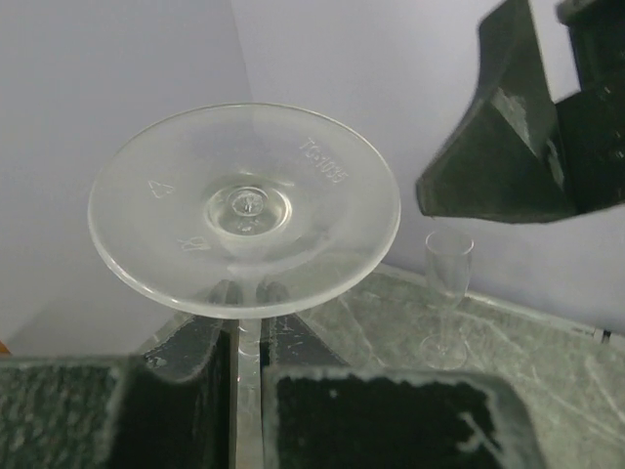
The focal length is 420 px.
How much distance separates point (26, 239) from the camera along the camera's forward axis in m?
0.529

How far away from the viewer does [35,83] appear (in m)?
0.495

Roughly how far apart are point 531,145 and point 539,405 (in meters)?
0.508

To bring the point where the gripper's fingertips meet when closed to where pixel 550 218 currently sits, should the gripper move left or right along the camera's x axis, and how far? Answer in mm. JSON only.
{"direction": "right", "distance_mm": 112}

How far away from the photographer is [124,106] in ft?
1.967

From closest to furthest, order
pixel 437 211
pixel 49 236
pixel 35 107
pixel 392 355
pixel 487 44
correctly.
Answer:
pixel 437 211
pixel 487 44
pixel 35 107
pixel 49 236
pixel 392 355

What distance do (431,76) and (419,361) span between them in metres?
0.406

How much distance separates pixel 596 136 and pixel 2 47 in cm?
57.9

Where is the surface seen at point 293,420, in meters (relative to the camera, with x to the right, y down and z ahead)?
(-0.001, 0.014, 0.031)

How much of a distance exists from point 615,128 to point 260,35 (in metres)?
0.658

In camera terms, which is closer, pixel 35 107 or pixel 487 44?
pixel 487 44

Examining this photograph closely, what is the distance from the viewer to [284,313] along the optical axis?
107 millimetres

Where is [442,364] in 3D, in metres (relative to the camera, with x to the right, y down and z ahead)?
(0.186, 0.189, 0.625)

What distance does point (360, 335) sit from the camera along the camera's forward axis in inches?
27.04

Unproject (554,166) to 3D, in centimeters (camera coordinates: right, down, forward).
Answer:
(9.4, -2.7, 17.3)

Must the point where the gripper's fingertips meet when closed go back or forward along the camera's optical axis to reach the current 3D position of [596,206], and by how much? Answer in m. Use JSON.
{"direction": "forward", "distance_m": 0.024}

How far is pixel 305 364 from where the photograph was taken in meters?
0.074

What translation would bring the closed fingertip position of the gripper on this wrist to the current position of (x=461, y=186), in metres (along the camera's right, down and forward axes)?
(0.071, -0.035, 0.002)

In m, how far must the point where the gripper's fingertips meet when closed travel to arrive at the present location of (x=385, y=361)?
0.539

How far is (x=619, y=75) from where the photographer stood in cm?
16.5

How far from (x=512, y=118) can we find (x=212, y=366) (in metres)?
0.151

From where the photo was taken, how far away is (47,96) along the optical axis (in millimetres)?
510

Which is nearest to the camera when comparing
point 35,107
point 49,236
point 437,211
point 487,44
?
point 437,211

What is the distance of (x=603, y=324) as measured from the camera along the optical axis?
673 mm

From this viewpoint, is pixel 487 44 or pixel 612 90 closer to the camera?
pixel 612 90

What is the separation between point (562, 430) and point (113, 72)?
749 mm

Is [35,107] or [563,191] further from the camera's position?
[35,107]
